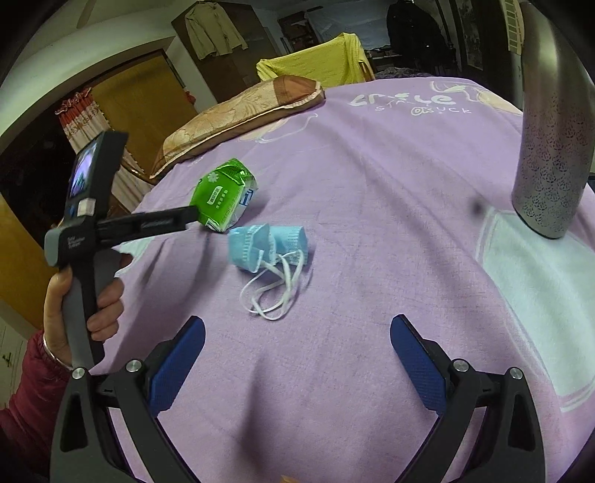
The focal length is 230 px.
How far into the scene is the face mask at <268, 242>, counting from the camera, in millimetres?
~161 mm
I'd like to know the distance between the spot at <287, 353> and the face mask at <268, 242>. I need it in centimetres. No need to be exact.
~8 cm
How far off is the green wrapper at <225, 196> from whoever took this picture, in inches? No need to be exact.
~9 in
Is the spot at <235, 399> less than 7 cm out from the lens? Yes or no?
no
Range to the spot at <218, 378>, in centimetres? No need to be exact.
~14 cm
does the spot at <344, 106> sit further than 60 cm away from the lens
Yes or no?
no
